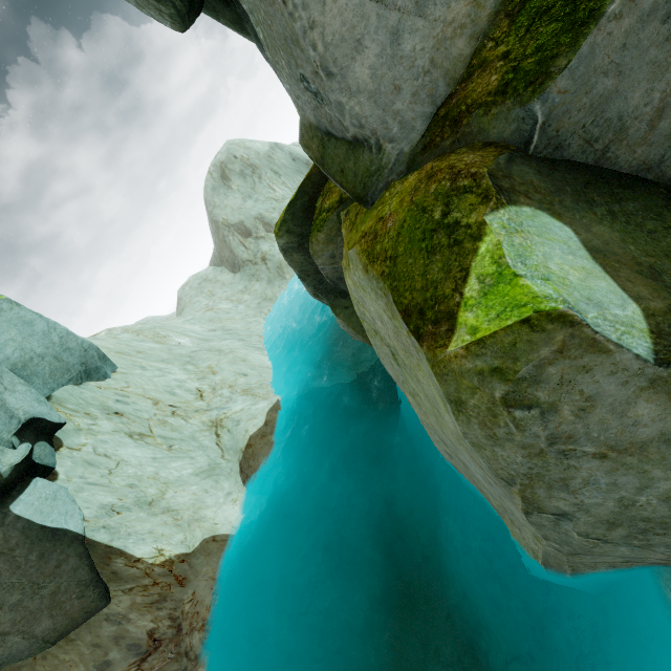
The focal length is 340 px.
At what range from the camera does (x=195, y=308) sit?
114 feet

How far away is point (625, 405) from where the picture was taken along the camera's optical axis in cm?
299

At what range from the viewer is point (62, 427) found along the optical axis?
588 inches

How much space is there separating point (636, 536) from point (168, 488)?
646 inches

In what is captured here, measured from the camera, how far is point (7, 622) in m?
9.91

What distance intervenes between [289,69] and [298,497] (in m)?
14.6

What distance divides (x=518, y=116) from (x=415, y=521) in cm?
1256

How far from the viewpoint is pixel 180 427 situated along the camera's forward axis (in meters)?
17.1

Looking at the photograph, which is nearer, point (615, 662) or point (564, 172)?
point (564, 172)

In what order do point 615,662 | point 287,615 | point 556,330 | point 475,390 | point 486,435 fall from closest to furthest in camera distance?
point 556,330, point 475,390, point 486,435, point 615,662, point 287,615

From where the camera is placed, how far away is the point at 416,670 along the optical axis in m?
10.7

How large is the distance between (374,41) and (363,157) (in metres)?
1.33

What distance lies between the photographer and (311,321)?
31.2 meters

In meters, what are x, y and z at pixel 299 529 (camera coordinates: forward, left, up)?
(13.79, 1.49, -7.99)

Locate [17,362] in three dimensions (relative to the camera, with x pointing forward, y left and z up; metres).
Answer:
(14.69, 13.93, -1.17)

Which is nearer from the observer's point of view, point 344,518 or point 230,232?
point 344,518

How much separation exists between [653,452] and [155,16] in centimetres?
1209

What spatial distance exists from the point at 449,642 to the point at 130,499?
1311 cm

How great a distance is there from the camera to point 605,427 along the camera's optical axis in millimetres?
3131

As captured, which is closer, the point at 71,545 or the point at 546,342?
the point at 546,342

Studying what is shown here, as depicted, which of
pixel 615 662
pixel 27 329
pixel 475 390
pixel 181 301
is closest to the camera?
pixel 475 390

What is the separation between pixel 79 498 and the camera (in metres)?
13.7

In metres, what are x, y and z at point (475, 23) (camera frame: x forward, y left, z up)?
(3.84, -1.60, 3.57)
